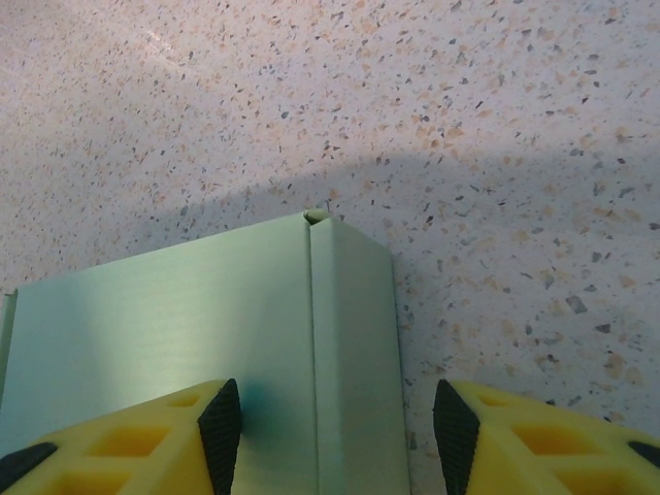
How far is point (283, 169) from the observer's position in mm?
156

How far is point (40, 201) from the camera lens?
0.831ft

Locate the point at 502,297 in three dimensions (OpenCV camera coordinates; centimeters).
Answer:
(4.6, 1.2, 10.8)

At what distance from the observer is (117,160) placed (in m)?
0.218

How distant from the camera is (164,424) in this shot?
70 millimetres

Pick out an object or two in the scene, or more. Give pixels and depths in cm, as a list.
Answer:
- speckled bench (465,102): 12.4 cm

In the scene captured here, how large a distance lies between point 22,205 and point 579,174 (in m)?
0.315

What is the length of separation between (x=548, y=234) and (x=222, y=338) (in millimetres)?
88

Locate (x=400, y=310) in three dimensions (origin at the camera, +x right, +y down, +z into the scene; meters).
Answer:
(0.021, 0.018, 0.121)

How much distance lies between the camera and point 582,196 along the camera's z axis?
0.103 meters

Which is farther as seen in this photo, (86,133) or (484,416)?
(86,133)

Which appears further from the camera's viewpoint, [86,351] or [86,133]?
[86,133]

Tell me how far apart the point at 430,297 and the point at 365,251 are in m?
0.026

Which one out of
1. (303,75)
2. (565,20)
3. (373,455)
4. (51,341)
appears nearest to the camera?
(373,455)

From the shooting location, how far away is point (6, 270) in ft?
0.845

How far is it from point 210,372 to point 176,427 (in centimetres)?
3.3

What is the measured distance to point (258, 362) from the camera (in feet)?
0.308

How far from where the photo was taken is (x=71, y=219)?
0.230 metres
